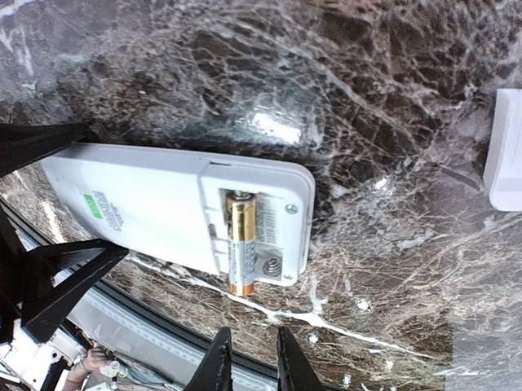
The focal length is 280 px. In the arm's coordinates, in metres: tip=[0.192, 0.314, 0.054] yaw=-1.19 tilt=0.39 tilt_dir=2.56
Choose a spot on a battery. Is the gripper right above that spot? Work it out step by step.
Battery: at (241, 204)
Where the gripper would land: (274, 283)
Gap right in the image ~ -0.011 m
Gap up in the image ~ 0.042 m
Image right, in the arm's axes = (cos(yaw), sin(yaw)) = (cos(-1.19), sin(-1.19)) = (0.372, -0.928)
Image up, in the arm's axes = (-sin(yaw), cos(yaw)) = (0.928, 0.372)
Move = gap right * image right + gap up * image up = -0.011 * (0.372, -0.928) + 0.042 * (0.928, 0.372) = (0.035, 0.026) m
New position = tip + move = (0.192, 0.314) + (0.035, 0.026) = (0.227, 0.340) m
Length of the move = sqrt(0.035**2 + 0.026**2) = 0.044 m
Lined up (within 0.02 m)? 0.044 >= 0.02, so no
